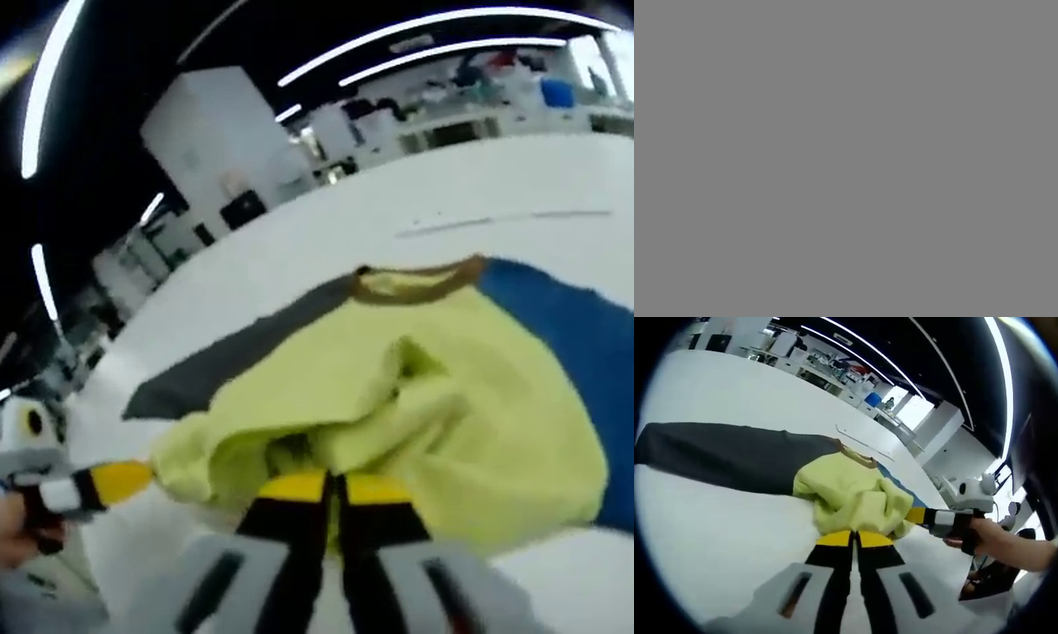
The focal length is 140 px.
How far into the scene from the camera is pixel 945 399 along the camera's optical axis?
364.7cm

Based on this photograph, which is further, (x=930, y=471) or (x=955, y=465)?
(x=930, y=471)

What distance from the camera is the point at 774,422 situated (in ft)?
0.857

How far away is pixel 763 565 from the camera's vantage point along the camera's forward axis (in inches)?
3.81

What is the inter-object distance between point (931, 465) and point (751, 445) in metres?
5.701

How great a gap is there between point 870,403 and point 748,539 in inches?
110.44

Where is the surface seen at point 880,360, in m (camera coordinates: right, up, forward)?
(1.466, 5.131, 4.578)

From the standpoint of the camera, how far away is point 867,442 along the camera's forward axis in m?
0.520

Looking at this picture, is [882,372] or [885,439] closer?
[885,439]

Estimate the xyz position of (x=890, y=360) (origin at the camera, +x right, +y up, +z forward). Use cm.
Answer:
(159.2, 427.0, 372.4)

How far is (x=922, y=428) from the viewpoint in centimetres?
413.0

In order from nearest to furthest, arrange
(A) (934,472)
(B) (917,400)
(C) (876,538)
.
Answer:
1. (C) (876,538)
2. (A) (934,472)
3. (B) (917,400)

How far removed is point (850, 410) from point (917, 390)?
591.8 cm

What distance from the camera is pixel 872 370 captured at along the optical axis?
5477mm

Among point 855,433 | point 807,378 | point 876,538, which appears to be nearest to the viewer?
point 876,538

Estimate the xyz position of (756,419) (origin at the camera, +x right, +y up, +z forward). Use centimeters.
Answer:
(-18.6, 11.4, 23.2)

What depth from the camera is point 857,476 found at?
0.294m

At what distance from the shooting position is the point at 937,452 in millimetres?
4631

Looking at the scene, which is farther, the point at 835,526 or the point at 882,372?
the point at 882,372

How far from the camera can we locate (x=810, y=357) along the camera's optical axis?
3512mm

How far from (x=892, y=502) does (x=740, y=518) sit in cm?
18.1

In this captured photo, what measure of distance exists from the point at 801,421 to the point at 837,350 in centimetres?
692.8

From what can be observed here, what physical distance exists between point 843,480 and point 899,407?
7.058 m
